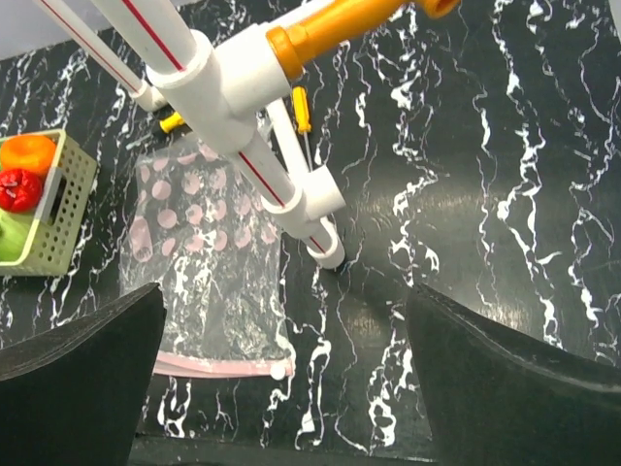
whats the distance gripper tips -> the white pipe at column 147, row 19
In inches, please. A rough figure will do.
Answer:
5
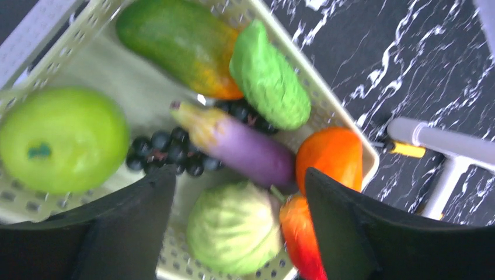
whats the distance gripper tips -> the green food at column 262, row 72
In inches, please. A rough figure will do.
Answer:
3
